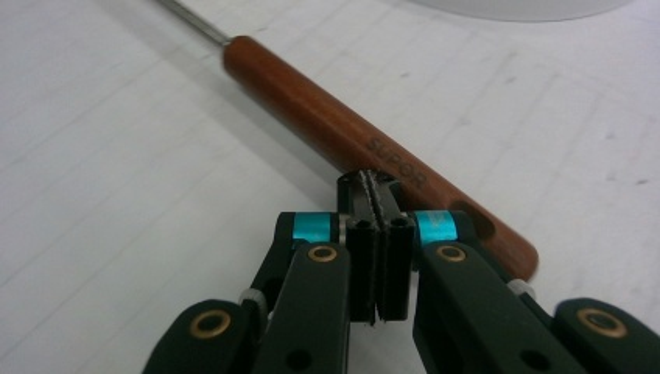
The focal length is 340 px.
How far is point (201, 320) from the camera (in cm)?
5.6
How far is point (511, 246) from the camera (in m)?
0.088
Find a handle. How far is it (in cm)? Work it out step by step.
Location: (327, 117)
Edges: (224, 51), (532, 276)
Span in pixels = √((532 − 224)² + (276 − 51)²) = 381 px
Actual span ≈ 12.9 cm
Depth = focal length × actual span ÷ span in pixels = 340 × 12.9 ÷ 381 = 11.5 cm
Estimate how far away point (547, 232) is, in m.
0.113
